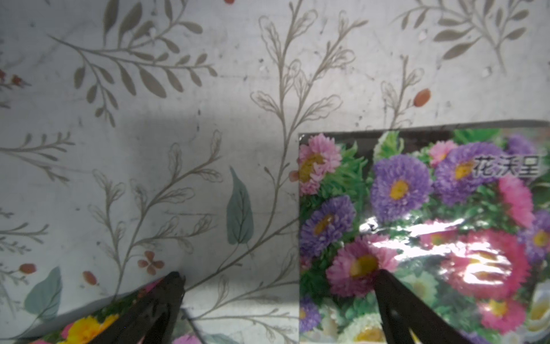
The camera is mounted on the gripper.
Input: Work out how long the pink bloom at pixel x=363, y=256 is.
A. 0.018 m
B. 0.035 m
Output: B.
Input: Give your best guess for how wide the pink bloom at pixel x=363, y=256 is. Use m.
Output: 0.024 m.
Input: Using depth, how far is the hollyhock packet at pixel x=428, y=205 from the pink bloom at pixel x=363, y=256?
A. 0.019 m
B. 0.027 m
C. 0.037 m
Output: C.
